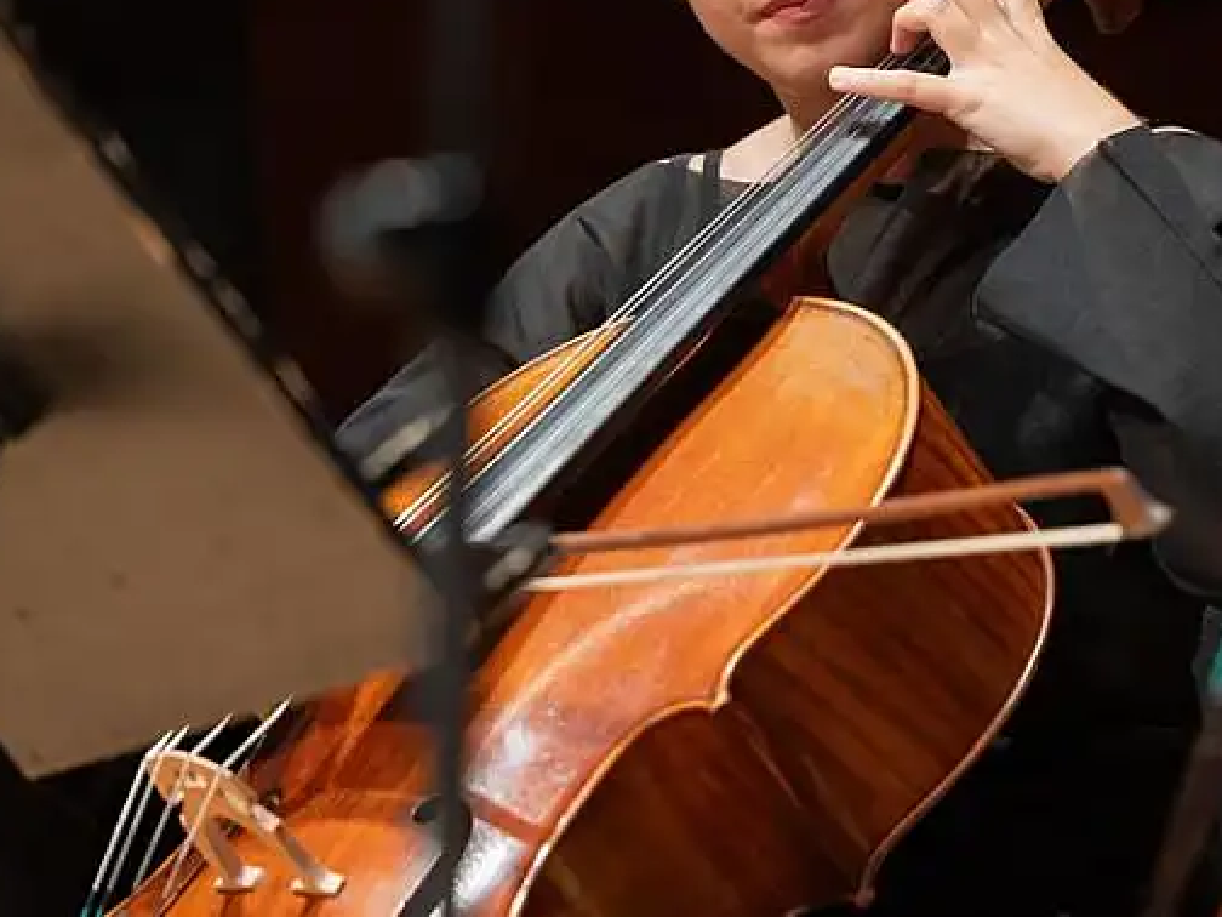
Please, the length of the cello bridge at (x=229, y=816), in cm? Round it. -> Approx. 9 centimeters
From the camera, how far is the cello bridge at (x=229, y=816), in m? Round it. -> Approx. 1.94 meters
